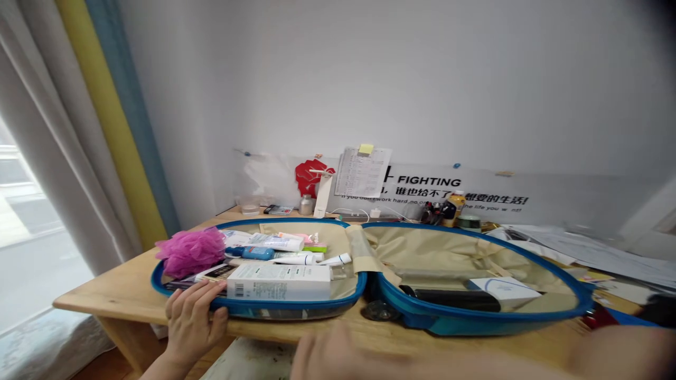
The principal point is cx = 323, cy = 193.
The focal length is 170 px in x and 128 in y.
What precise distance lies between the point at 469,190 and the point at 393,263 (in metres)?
0.621

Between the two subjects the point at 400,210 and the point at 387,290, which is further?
the point at 400,210

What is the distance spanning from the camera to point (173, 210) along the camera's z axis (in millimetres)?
773

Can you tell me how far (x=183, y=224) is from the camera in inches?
31.94

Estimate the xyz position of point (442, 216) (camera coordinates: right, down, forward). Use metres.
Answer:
(0.554, 0.141, 0.775)

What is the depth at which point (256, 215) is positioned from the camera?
0.805 m

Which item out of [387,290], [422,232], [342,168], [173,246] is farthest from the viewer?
[342,168]

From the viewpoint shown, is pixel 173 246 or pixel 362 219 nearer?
pixel 173 246

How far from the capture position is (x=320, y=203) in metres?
0.812

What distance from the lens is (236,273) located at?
0.280 meters

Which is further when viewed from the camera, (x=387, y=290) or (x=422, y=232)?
(x=422, y=232)

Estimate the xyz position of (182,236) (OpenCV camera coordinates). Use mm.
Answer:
(-295, 121, 352)

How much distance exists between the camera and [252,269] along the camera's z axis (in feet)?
0.965

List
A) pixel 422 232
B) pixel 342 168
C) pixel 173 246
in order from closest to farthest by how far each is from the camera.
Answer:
pixel 173 246 → pixel 422 232 → pixel 342 168

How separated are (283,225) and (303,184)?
368 millimetres

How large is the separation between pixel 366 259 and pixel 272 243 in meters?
0.232

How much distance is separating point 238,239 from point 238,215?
1.139ft

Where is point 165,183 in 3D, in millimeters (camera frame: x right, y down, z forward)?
(-671, -55, 712)

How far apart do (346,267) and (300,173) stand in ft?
1.951

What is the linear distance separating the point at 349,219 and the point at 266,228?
42.4 centimetres

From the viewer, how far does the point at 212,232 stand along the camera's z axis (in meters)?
0.392

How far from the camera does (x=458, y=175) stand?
785 millimetres

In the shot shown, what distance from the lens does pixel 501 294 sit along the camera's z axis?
352 millimetres
